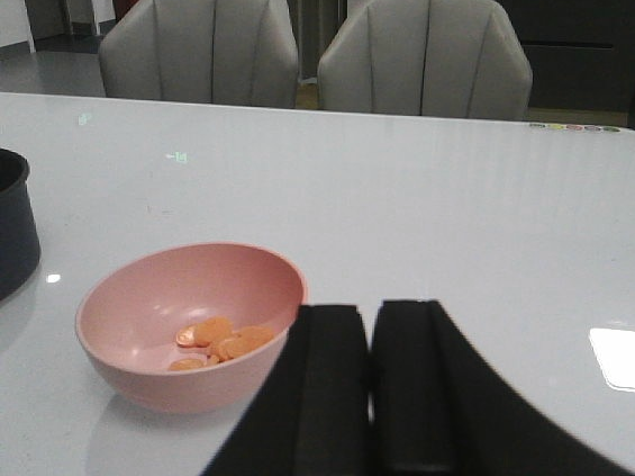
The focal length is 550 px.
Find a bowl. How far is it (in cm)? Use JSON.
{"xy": [128, 321], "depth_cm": 36.1}
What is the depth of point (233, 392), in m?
0.302
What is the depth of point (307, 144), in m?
0.767
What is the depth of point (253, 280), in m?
0.397
